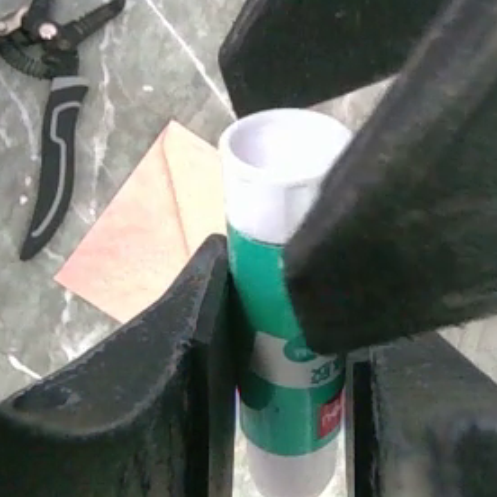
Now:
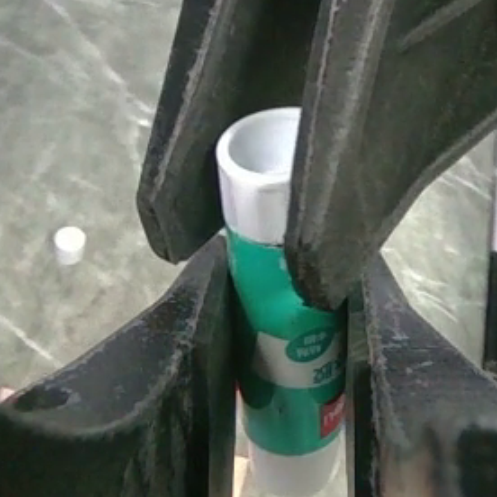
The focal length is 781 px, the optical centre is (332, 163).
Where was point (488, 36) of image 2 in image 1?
moved
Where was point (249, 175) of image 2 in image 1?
moved
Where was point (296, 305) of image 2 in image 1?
moved
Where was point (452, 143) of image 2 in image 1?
moved
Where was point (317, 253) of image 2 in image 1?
moved
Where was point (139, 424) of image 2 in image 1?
on the gripper
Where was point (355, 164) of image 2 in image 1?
moved
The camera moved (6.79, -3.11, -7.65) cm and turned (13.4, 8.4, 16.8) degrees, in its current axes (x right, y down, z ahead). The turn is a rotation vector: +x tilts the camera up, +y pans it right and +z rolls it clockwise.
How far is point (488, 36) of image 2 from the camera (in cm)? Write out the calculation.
Same point in image 1: it moved, so can't triangulate
Estimated depth ≈ 13.9 cm
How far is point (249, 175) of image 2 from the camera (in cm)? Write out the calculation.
Same point in image 1: it moved, so can't triangulate
Estimated depth ≈ 10.6 cm
